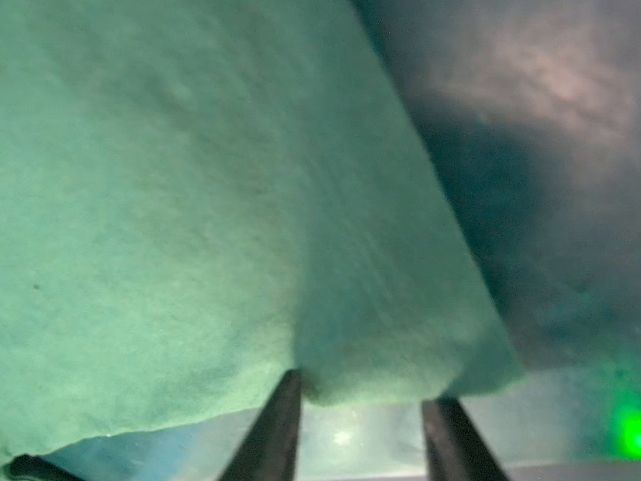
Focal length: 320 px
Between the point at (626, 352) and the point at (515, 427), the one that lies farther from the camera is the point at (515, 427).
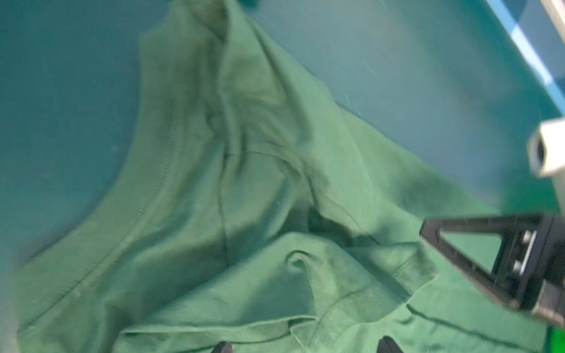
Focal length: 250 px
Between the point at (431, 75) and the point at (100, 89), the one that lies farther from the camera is the point at (431, 75).
